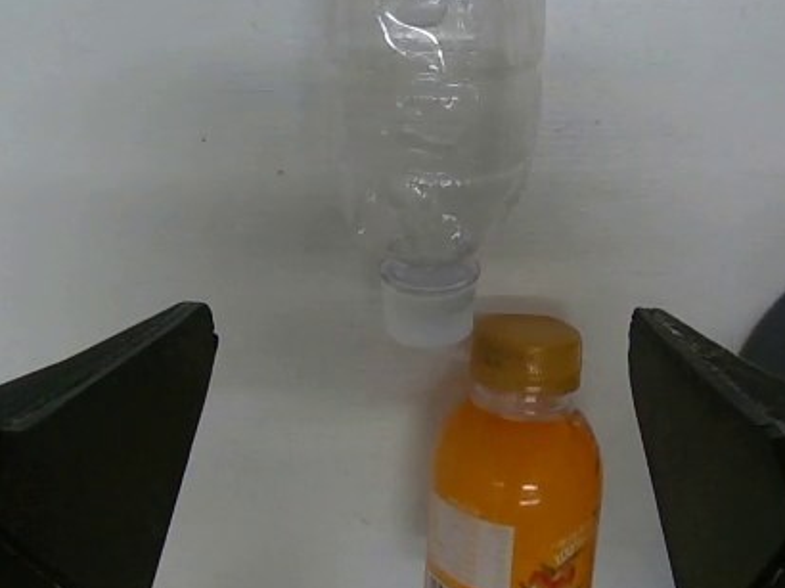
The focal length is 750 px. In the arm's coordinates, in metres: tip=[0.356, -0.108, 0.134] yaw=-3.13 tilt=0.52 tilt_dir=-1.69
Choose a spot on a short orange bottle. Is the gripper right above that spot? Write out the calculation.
Short orange bottle: at (515, 468)
Spot straight below the gripper: (405, 161)
Error right in the picture ~ 0.034 m
Error up in the picture ~ -0.093 m
Picture right, in the arm's axes = (cos(yaw), sin(yaw)) = (cos(-3.13), sin(-3.13)) = (-1.000, -0.012)
Picture up, in the arm's axes = (-sin(yaw), cos(yaw)) = (0.012, -1.000)
Move = error right * picture right + error up * picture up = 0.034 * (-1.000, -0.012) + (-0.093) * (0.012, -1.000) = (-0.035, 0.093) m
Target = tip + move = (0.356, -0.108) + (-0.035, 0.093) = (0.321, -0.015) m
Length of the move = sqrt((-0.035)**2 + 0.093**2) = 0.099 m
Lined up (within 0.02 m)? 0.099 >= 0.02, so no
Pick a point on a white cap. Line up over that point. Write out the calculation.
White cap: at (426, 318)
Spot straight below the gripper: (405, 161)
Error right in the picture ~ 0.005 m
Error up in the picture ~ -0.039 m
Picture right, in the arm's axes = (cos(yaw), sin(yaw)) = (cos(-3.13), sin(-3.13)) = (-1.000, -0.012)
Picture up, in the arm's axes = (-sin(yaw), cos(yaw)) = (0.012, -1.000)
Move = error right * picture right + error up * picture up = 0.005 * (-1.000, -0.012) + (-0.039) * (0.012, -1.000) = (-0.005, 0.039) m
Target = tip + move = (0.356, -0.108) + (-0.005, 0.039) = (0.351, -0.069) m
Length of the move = sqrt((-0.005)**2 + 0.039**2) = 0.039 m
Already lined up (within 0.02 m)? 0.039 >= 0.02, so no
